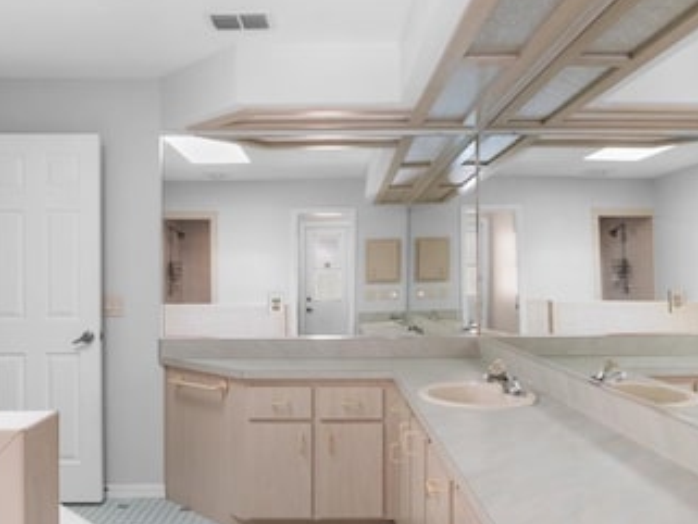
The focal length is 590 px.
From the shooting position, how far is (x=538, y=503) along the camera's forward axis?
1164 mm

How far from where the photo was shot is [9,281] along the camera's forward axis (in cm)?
325

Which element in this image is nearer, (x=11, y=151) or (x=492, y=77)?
(x=492, y=77)

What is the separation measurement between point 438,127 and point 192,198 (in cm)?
146

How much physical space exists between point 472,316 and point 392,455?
0.87m

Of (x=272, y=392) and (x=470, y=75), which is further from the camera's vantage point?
(x=272, y=392)

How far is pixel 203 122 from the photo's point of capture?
3.24 metres

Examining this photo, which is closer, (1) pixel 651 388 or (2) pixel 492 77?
(1) pixel 651 388

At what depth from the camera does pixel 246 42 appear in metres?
2.99

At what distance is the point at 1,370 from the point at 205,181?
156cm

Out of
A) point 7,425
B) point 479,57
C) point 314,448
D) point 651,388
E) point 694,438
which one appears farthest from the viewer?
point 314,448

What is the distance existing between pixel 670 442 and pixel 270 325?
2324mm

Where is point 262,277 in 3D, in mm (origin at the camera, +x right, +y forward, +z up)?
(-509, 3414, -93)

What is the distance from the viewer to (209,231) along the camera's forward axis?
3427 millimetres

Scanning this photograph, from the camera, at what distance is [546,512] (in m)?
1.12

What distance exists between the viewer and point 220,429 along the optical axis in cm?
304

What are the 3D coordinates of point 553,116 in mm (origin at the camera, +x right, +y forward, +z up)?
(829, 2420, 589)

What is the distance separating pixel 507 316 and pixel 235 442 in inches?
58.6

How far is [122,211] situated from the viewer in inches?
134

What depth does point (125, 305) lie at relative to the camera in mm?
3381

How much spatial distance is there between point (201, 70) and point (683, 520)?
2968mm

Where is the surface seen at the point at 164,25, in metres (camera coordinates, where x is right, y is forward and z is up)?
(-0.87, 2.77, 1.10)

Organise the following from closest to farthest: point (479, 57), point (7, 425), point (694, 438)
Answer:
point (7, 425) < point (694, 438) < point (479, 57)
